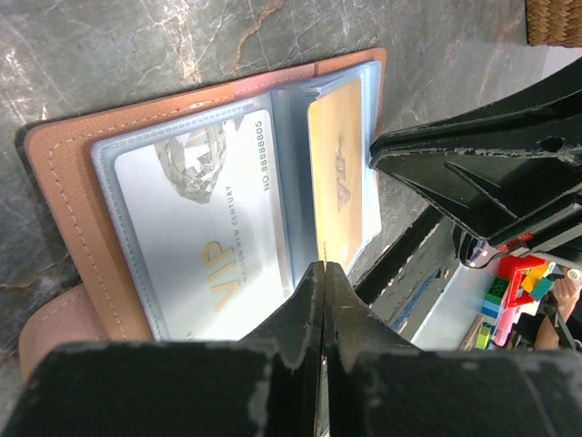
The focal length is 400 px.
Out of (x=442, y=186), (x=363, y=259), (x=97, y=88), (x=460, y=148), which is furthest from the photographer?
(x=363, y=259)

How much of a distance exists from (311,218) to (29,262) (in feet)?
0.311

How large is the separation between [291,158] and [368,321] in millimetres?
83

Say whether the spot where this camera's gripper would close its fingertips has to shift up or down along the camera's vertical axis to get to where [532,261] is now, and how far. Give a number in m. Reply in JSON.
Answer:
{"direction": "down", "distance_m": 0.070}

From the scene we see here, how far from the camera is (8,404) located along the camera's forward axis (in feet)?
0.346

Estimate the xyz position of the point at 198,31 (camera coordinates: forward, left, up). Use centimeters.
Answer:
(11.5, 2.6, 5.3)

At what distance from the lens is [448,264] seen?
422 millimetres

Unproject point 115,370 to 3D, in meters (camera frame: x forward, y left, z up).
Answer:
(0.034, 0.014, -0.013)

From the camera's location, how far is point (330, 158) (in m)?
0.162

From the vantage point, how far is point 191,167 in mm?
124

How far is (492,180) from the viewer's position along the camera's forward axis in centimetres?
19.1

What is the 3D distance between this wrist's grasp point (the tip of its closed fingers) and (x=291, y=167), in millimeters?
42

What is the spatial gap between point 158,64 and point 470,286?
0.585m

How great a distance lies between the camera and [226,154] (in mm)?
133

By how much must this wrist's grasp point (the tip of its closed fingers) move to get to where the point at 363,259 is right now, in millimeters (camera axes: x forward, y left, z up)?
(100, -33, -7)

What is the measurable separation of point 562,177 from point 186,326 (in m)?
0.176

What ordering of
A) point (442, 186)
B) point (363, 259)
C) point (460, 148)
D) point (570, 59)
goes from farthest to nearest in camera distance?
point (570, 59) > point (363, 259) > point (442, 186) > point (460, 148)

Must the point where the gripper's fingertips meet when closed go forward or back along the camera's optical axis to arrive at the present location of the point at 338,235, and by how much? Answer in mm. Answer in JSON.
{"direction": "forward", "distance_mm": 33}

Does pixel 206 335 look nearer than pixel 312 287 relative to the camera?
No

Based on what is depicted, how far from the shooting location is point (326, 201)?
164 millimetres

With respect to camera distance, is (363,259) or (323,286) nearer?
(323,286)

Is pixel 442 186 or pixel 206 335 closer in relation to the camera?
pixel 206 335

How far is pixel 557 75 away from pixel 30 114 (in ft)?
0.683

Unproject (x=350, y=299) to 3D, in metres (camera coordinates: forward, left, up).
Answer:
(0.101, -0.016, -0.021)

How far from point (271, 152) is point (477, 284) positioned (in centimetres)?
59.5

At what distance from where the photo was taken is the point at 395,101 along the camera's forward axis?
0.718 feet

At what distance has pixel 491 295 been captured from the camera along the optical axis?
0.759 metres
